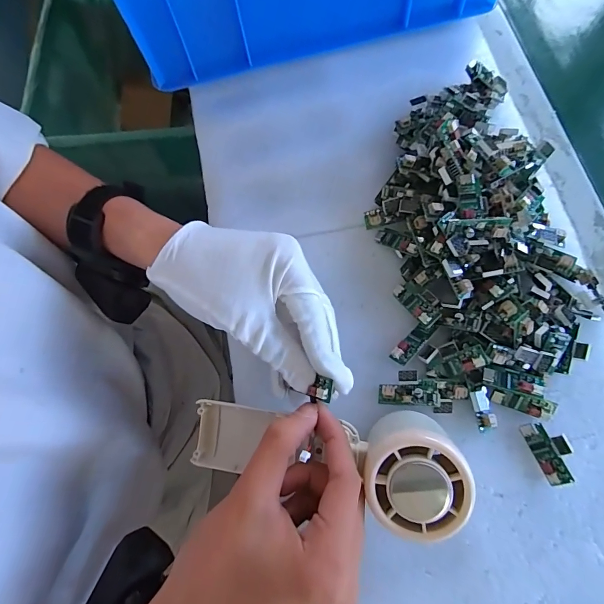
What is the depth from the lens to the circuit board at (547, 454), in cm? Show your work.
Opposite edges: (530, 423), (564, 485)
Actual span across the line of sight ≈ 4.6 cm
Apparent span = √((564 - 530)² + (485 - 423)²) = 71 px
Focal length ≈ 370 px
Distance from the camera = focal length · actual span / apparent span = 370 · 4.6 / 71 = 24.0 cm
